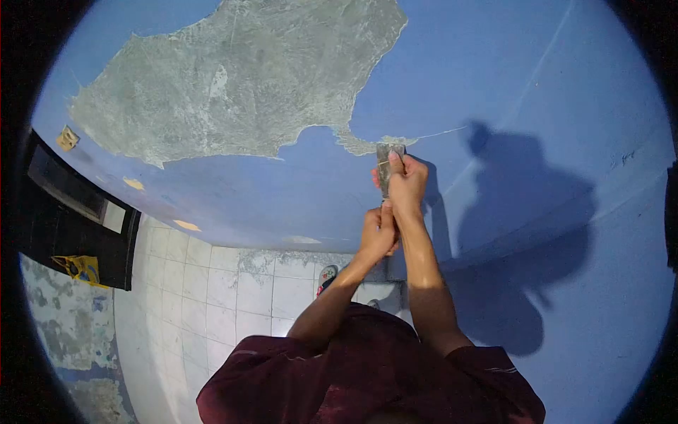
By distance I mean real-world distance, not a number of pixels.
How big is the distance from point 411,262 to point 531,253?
0.767 ft

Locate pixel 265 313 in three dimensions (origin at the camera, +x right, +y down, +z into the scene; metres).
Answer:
(-0.608, 0.697, 1.374)

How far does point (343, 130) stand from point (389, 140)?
8.3 centimetres

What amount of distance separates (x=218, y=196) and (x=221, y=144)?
312 mm

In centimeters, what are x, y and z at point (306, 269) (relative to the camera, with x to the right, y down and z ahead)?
(-31.2, 37.6, 151.1)

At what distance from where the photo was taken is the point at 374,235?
0.379m

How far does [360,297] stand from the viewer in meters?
1.414

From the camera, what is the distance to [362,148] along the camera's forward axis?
390 millimetres

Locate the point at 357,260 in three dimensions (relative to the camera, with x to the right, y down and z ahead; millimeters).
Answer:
(14, 79, 393)

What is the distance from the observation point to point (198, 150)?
0.374 m

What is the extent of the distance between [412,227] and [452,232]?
0.652 ft

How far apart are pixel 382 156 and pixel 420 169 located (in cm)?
7.2

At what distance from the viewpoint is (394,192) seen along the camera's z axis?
35.2 cm

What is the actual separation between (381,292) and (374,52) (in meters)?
1.411

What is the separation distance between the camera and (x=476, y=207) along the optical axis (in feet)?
1.283

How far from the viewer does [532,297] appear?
0.899ft

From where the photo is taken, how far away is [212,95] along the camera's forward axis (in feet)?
0.803

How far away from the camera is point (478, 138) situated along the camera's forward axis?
322 mm
